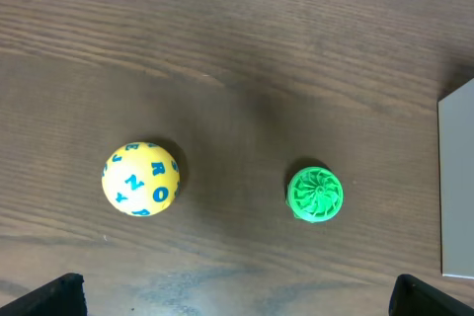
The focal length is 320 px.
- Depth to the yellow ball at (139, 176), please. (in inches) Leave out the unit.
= 10.1
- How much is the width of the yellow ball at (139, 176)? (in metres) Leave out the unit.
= 0.063
